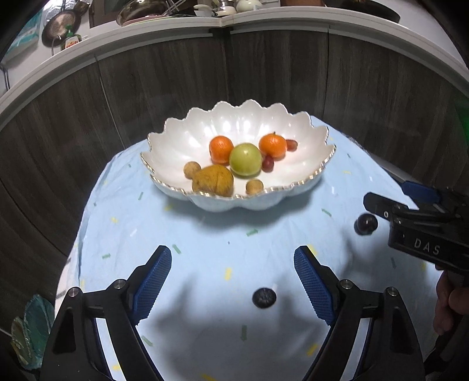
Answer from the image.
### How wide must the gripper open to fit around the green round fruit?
0.046 m

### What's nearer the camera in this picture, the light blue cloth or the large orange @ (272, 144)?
the light blue cloth

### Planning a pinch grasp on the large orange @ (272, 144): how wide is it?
0.045 m

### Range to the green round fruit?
0.240 m

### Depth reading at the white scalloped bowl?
0.312 m

